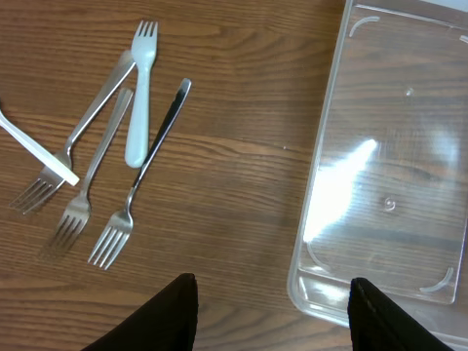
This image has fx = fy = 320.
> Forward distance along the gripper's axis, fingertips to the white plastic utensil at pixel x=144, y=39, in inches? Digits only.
11.2
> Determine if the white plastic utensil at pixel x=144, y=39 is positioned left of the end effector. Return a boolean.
true
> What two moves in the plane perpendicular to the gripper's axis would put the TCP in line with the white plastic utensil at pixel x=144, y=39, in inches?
left 5.3, up 2.2
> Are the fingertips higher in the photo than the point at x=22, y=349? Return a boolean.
true
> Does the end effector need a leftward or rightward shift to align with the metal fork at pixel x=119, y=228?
left
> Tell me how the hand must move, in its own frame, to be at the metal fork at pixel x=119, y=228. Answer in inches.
left 6.0, down 4.3, forward 7.2
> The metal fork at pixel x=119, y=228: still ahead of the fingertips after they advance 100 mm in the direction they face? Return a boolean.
true
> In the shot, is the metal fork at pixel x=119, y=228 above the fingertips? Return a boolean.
true
